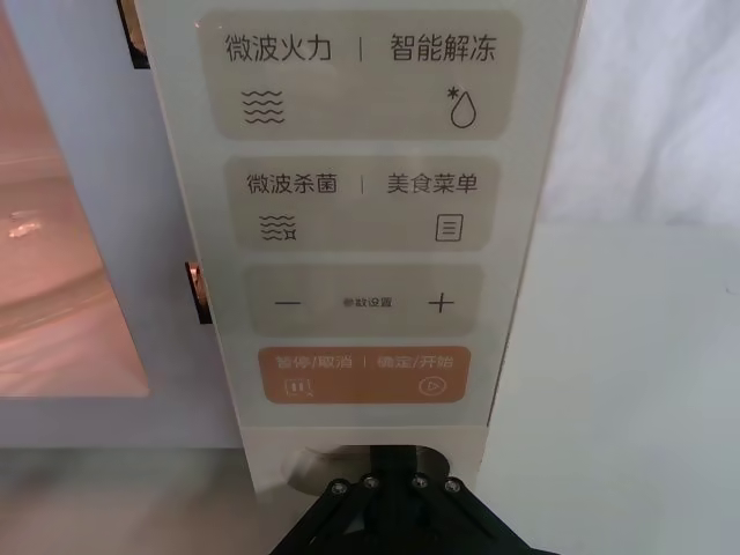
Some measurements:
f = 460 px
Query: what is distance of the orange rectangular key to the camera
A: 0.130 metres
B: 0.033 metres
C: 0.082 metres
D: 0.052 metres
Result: A: 0.130 metres
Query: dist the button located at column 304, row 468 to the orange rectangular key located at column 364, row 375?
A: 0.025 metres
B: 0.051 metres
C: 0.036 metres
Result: B: 0.051 metres
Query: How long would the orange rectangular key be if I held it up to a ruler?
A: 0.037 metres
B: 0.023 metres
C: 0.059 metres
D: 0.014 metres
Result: C: 0.059 metres
